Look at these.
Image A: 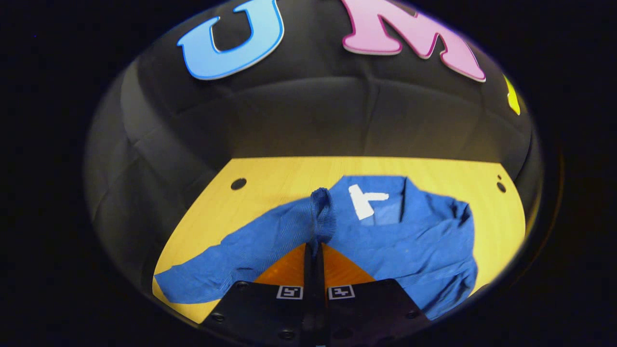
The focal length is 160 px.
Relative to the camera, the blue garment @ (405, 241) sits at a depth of 20.6 cm.
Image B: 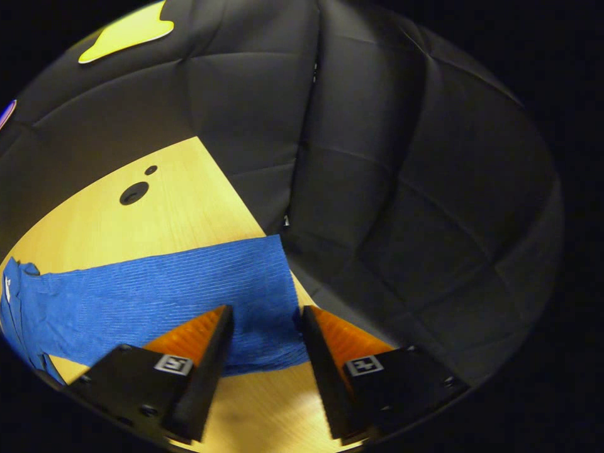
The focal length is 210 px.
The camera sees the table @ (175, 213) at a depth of 19.8 cm.
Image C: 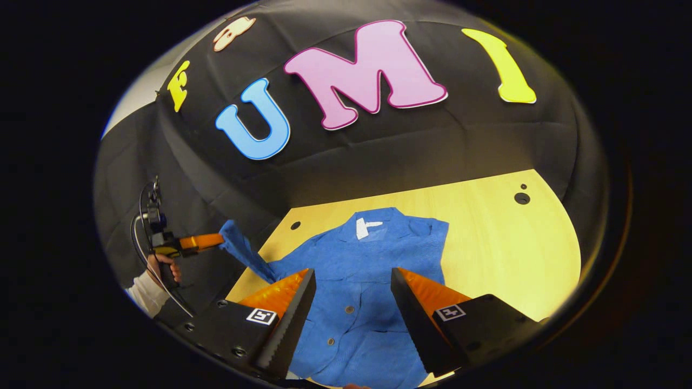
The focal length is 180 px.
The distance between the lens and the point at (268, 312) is 6.5 cm.
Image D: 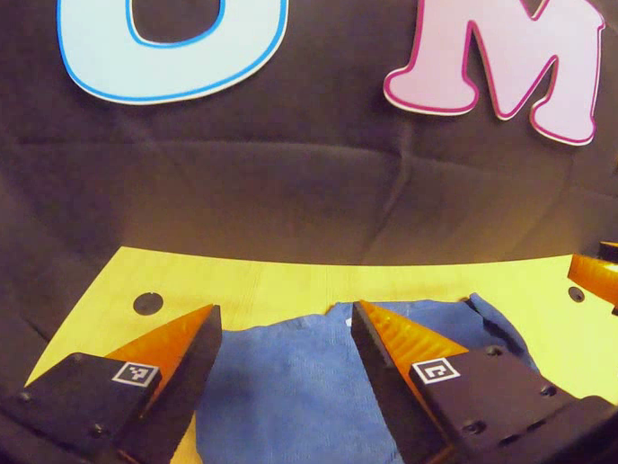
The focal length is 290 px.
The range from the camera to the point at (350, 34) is 20.2 cm.
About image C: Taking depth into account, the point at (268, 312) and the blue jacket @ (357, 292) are 32.6 cm apart.
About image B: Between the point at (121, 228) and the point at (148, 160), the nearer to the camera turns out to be the point at (121, 228).
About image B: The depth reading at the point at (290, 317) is 13.5 cm.
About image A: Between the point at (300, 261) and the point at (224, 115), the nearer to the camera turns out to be the point at (300, 261).
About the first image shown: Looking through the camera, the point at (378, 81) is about 23.8 cm away.
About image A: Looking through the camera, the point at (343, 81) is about 26.0 cm away.
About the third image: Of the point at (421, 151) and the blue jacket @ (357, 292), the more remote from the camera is the point at (421, 151).
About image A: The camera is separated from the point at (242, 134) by 43.1 cm.
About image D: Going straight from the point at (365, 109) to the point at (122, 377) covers 30.0 cm.
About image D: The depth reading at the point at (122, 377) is 6.5 cm.
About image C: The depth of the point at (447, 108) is 32.8 cm.
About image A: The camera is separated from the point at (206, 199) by 39.1 cm.
